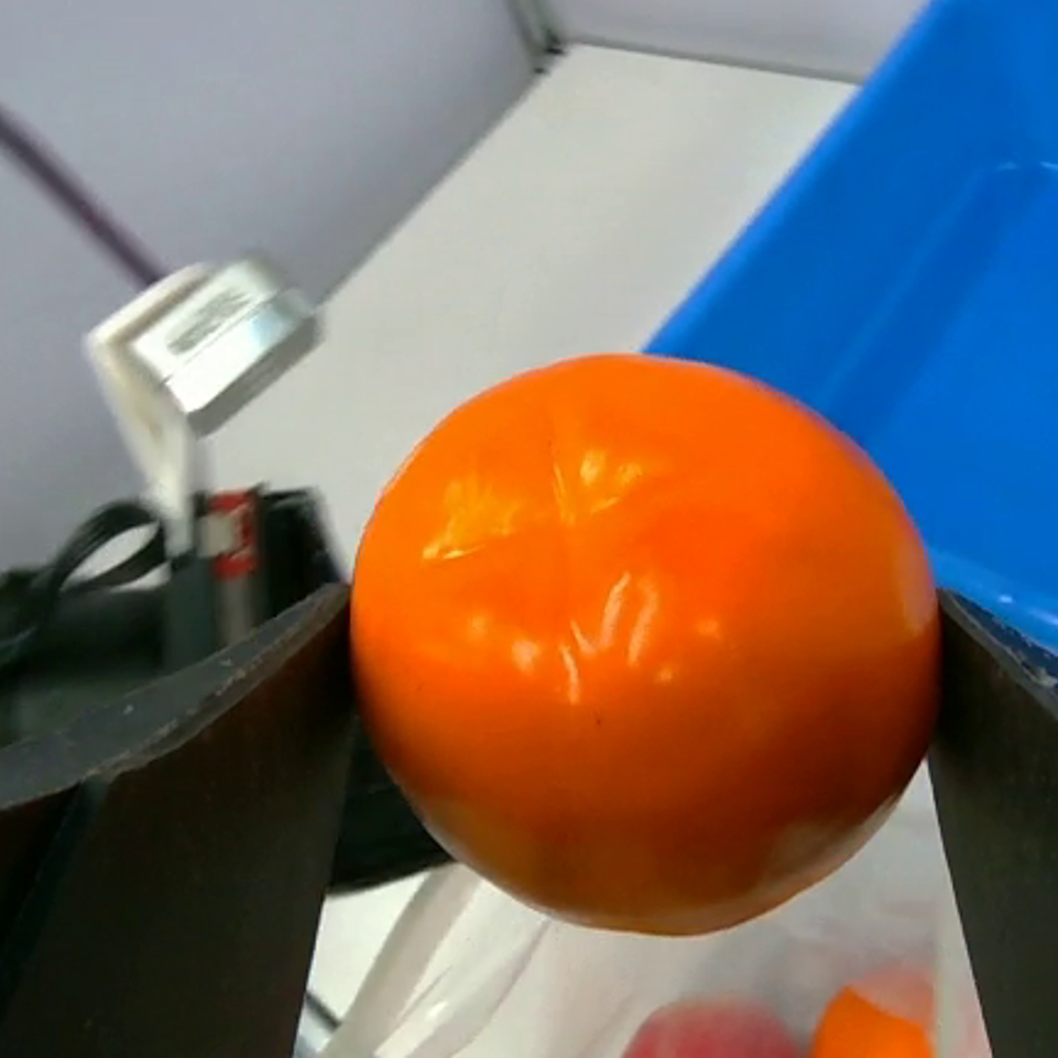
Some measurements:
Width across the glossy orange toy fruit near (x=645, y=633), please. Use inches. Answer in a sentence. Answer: Side to side, the width of the glossy orange toy fruit near (x=645, y=633) is about 2.9 inches.
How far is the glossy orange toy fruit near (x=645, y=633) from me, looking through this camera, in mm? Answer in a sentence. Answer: Seen from the camera, the glossy orange toy fruit near (x=645, y=633) lies at a depth of 103 millimetres.
